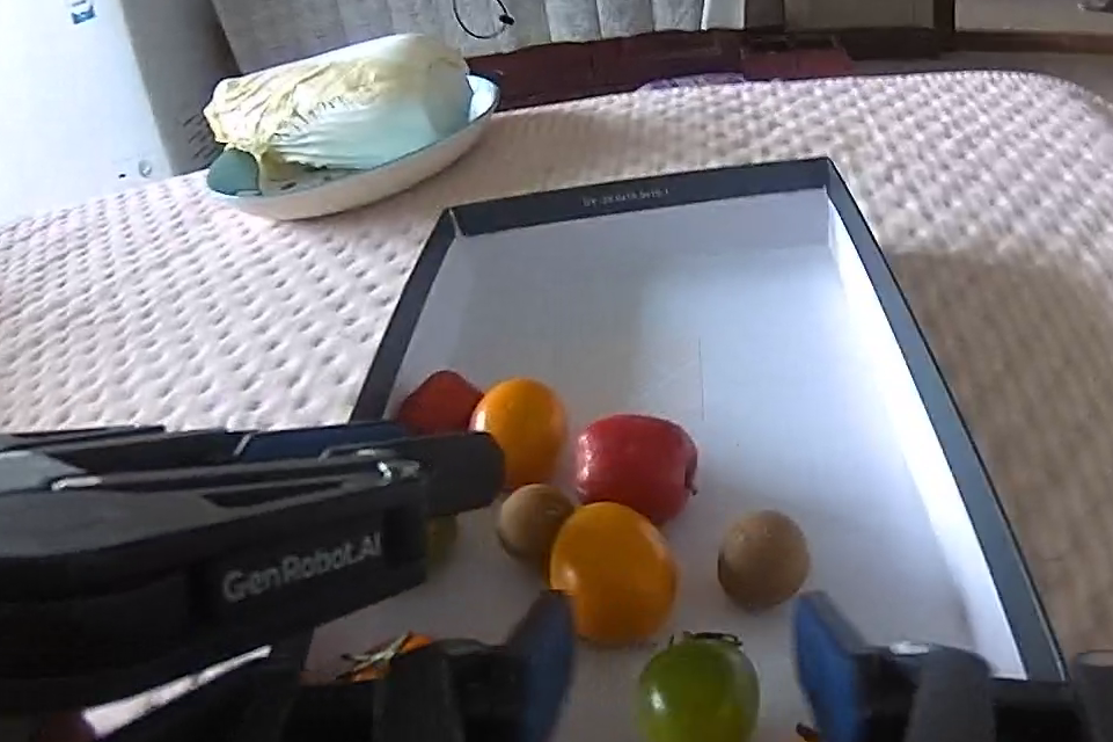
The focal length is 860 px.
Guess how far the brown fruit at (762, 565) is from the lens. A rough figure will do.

Approx. 22 centimetres.

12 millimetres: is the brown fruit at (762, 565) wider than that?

Yes.

